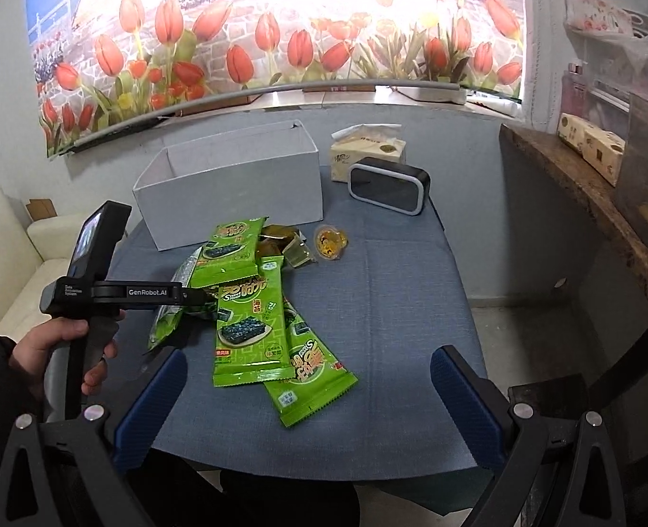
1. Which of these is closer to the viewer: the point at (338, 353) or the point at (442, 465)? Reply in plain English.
Of the point at (338, 353) and the point at (442, 465), the camera is closer to the point at (442, 465).
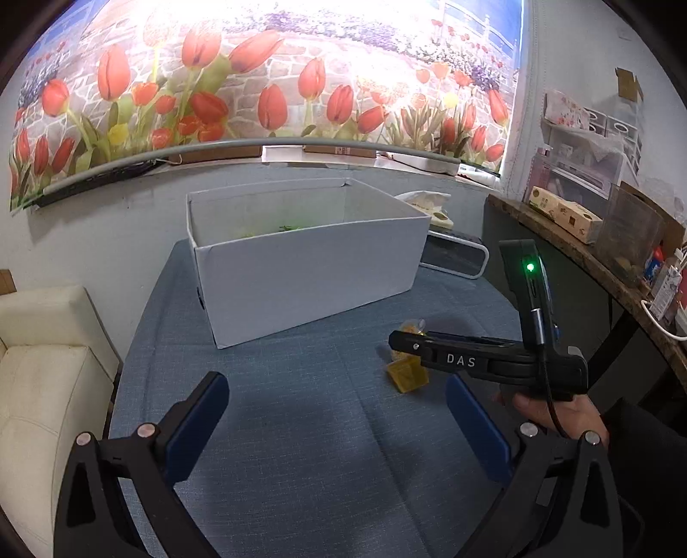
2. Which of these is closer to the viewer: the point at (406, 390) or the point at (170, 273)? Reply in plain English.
Of the point at (406, 390) and the point at (170, 273), the camera is closer to the point at (406, 390).
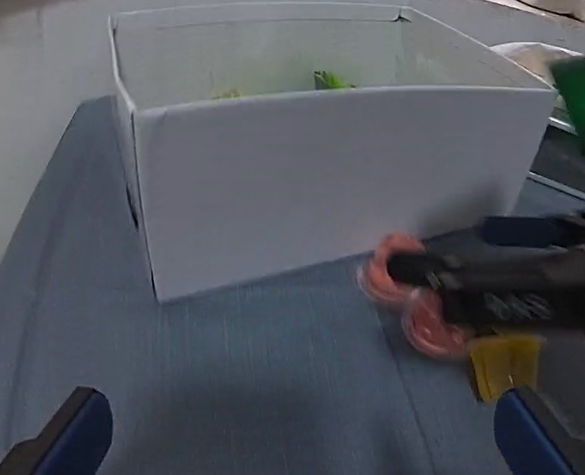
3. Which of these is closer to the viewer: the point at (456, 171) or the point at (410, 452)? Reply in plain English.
Of the point at (456, 171) and the point at (410, 452), the camera is closer to the point at (410, 452).
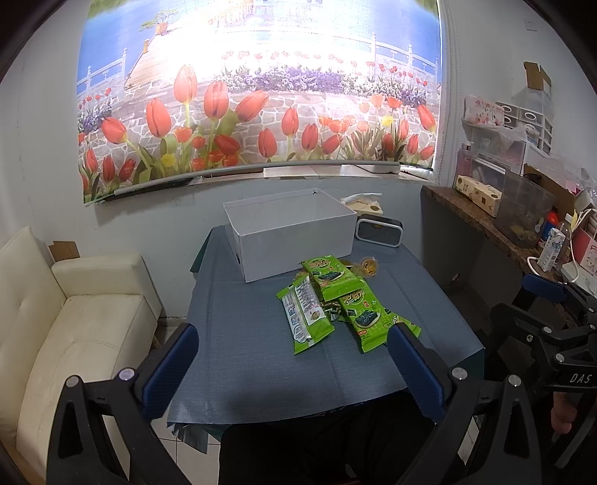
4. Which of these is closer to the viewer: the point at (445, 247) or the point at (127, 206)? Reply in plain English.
Of the point at (445, 247) and the point at (127, 206), the camera is closer to the point at (127, 206).
